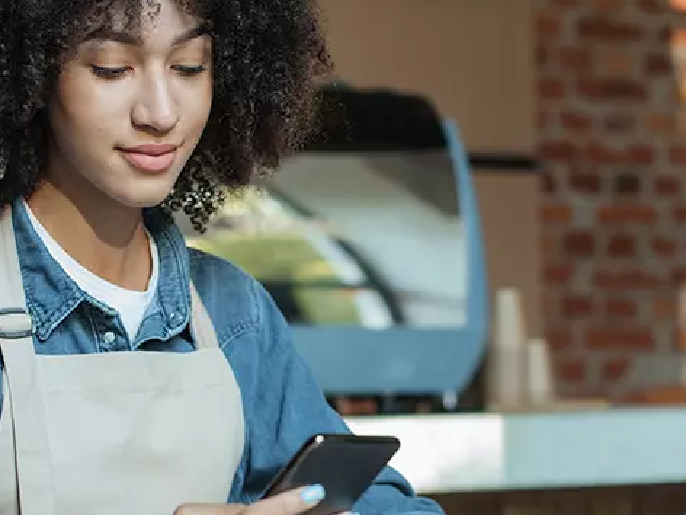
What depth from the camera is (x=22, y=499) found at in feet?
4.10

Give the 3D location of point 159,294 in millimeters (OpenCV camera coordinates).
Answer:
(-149, 30, 1415)

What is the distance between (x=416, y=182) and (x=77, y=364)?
1.77 meters

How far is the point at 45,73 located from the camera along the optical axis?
1334 millimetres

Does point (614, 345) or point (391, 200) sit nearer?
point (391, 200)

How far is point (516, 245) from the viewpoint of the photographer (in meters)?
4.64

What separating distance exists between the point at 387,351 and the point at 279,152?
132 cm

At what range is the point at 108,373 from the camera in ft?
4.24

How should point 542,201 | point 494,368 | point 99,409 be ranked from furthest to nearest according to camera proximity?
point 542,201
point 494,368
point 99,409

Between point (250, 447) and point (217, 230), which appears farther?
point (217, 230)

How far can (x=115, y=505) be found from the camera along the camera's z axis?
1.29m

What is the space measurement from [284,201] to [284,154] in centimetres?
135

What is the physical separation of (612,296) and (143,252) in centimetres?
350

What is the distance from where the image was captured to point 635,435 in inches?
78.1

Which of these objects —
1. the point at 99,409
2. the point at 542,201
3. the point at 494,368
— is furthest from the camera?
the point at 542,201

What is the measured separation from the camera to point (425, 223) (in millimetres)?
2983

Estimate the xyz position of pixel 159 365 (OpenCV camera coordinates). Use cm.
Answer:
(-14, 8, 133)

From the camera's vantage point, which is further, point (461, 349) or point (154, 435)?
point (461, 349)

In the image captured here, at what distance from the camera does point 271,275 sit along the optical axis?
2940mm

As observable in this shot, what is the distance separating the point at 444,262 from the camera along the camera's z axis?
2.97 metres

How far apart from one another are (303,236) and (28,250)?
5.33 ft

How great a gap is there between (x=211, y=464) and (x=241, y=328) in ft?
0.56

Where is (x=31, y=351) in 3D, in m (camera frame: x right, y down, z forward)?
(-0.23, 0.07, 1.28)
